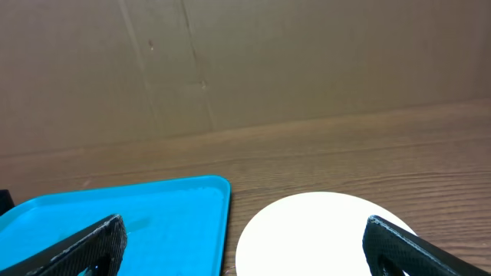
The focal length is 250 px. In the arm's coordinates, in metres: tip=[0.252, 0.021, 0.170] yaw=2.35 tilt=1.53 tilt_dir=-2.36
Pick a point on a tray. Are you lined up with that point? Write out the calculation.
Tray: at (173, 211)
Spot straight below the gripper: below the image
Gap right in the image ≈ -0.143 m
Gap up in the image ≈ 0.223 m
Image right, in the arm's axes = (cos(yaw), sin(yaw)) = (cos(2.35), sin(2.35)) = (-0.703, 0.711)
Image up, in the arm's axes = (-sin(yaw), cos(yaw)) = (-0.711, -0.703)
Move = gap right * image right + gap up * image up = -0.143 * (-0.703, 0.711) + 0.223 * (-0.711, -0.703) = (-0.058, -0.258) m
Target = tip + move = (0.252, 0.021) + (-0.058, -0.258) = (0.194, -0.237) m
Length of the move = sqrt((-0.058)^2 + (-0.258)^2) = 0.264 m
Lined up (within 0.02 m)? 0.264 >= 0.02, so no
